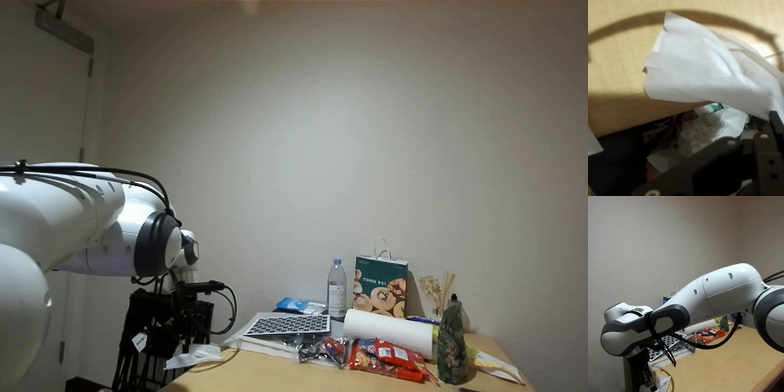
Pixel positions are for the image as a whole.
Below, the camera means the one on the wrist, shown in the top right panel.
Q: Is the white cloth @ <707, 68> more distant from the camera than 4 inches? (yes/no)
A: Yes
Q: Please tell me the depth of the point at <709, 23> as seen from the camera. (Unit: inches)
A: I'd estimate 7.8 inches.
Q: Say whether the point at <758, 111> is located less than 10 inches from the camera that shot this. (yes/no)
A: Yes
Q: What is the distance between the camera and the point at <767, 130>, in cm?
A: Around 13.3 centimetres.
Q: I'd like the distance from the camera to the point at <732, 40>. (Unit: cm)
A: Estimated at 18.3 centimetres.
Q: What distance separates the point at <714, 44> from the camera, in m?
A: Maybe 0.176 metres.
